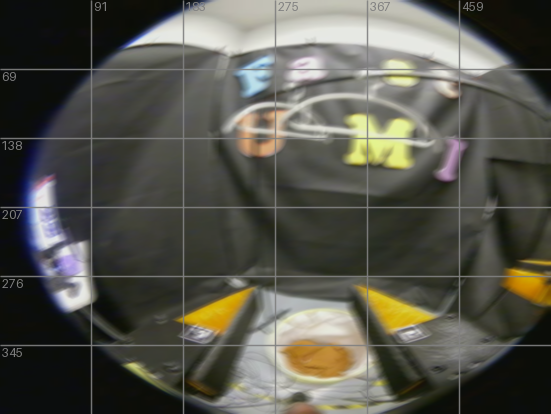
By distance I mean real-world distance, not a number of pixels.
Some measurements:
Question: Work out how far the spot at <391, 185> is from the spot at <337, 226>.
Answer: 21.4 centimeters

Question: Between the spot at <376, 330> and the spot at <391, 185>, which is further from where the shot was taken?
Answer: the spot at <391, 185>

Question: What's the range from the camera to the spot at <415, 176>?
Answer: 39.7 centimeters

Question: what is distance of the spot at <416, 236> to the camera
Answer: 43.2 centimeters

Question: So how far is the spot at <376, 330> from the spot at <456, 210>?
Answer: 56.0 centimeters

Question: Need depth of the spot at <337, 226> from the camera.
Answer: 52.9 centimeters

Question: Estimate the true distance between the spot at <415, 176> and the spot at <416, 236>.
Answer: 21.1 centimeters

